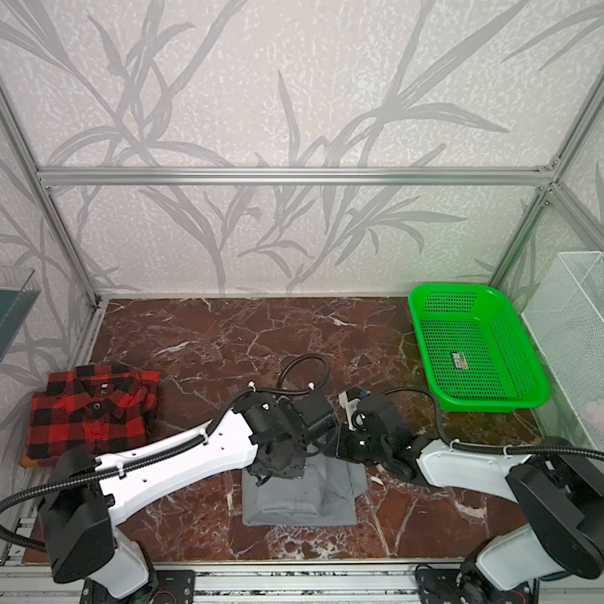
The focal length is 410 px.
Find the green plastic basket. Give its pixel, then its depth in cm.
(477, 356), 110.9 cm
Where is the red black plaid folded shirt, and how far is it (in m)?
(84, 404), 0.909 m
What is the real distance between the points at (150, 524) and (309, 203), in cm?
82.4
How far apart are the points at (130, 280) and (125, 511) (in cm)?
92.6
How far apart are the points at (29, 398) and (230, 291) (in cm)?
60.9
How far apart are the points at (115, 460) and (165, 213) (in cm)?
78.4
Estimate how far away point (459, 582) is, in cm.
75.1
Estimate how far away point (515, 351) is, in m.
1.045
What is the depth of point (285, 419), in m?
0.551
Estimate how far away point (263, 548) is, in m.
0.811
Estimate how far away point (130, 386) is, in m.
0.955
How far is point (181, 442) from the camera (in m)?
0.480
